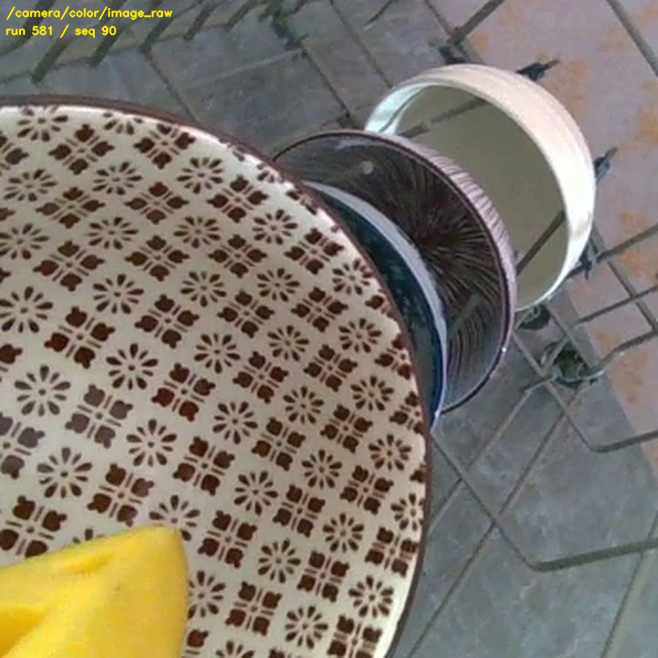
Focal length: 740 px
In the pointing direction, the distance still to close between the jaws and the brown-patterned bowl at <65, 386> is 5 cm.
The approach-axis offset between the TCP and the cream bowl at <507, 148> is 22 cm.
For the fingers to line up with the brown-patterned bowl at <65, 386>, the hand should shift 7 cm to the left.
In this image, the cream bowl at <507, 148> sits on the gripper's right.
